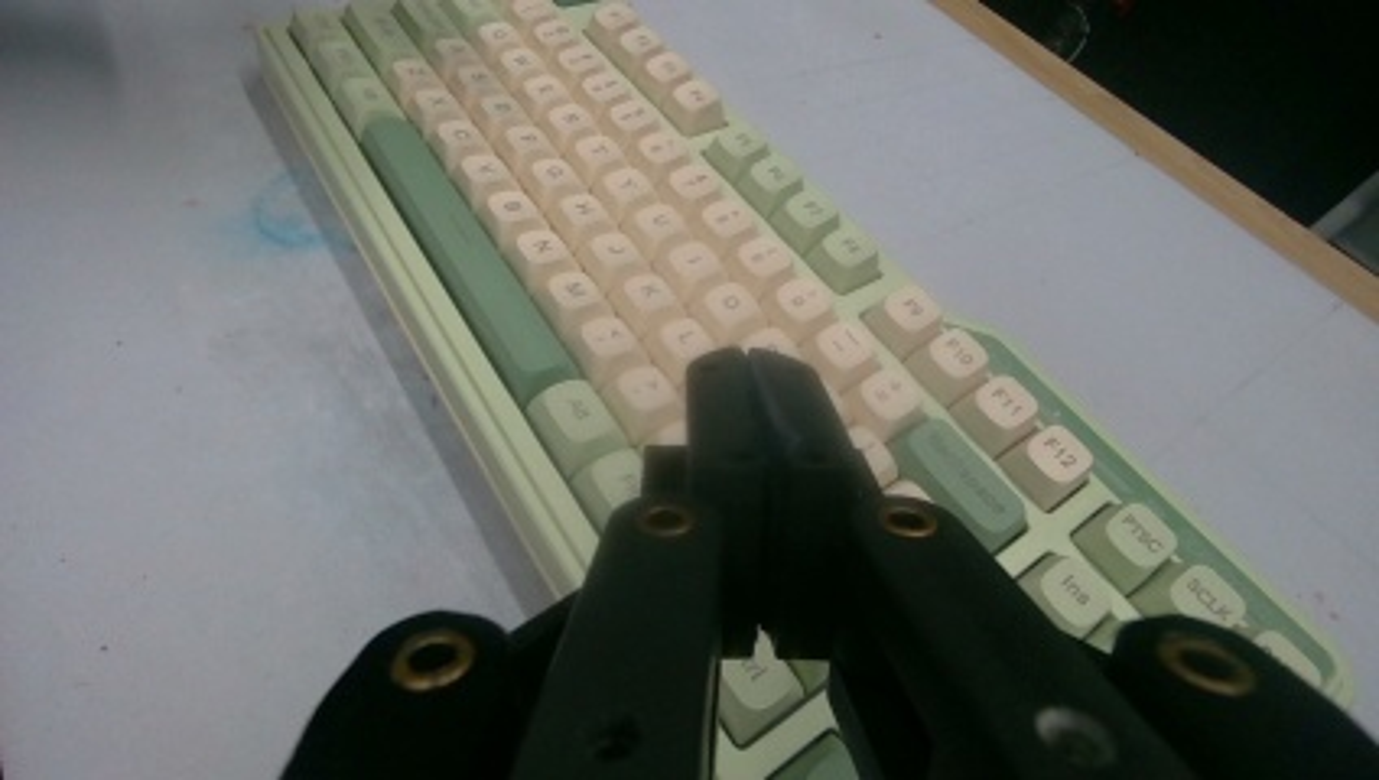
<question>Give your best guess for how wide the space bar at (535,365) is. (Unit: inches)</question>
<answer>around 0.7 inches</answer>
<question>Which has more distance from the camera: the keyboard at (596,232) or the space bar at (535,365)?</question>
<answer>the keyboard</answer>
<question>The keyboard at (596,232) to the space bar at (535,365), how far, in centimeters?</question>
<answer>around 5.5 centimeters</answer>
